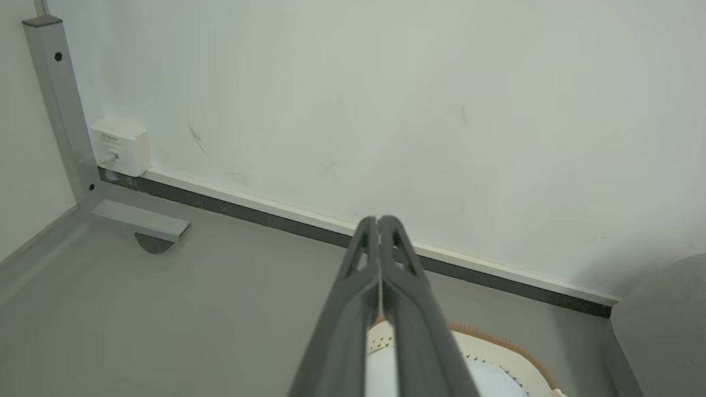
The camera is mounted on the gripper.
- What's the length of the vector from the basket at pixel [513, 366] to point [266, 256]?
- 49.6 centimetres
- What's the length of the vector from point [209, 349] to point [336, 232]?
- 32.7 centimetres
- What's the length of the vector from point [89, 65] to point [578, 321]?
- 115.7 centimetres
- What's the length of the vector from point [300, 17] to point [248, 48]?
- 10.5 centimetres
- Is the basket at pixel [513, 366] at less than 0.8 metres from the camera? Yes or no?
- yes
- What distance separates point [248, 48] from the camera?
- 55.1 centimetres
